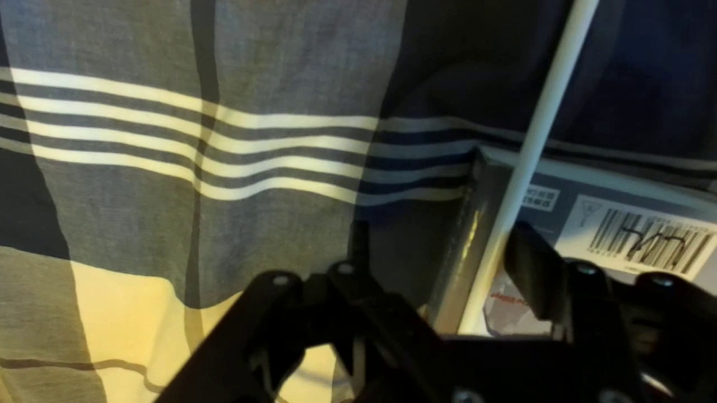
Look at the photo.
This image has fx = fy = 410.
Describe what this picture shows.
A black gripper reaches in from the bottom over dark plaid cloth with white stripes and pale yellow patches, with a thin pale rod and a grey, box-like item with a barcode label on the right.
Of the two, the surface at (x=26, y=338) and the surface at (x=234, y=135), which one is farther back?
The surface at (x=26, y=338)
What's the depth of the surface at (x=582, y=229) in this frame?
Around 154 mm
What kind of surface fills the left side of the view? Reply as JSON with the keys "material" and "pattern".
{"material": "fabric", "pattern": "plaid with stripes"}
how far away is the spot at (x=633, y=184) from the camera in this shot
Around 150 mm
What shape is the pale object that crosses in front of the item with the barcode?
It is a long, thin, straight rod shape.
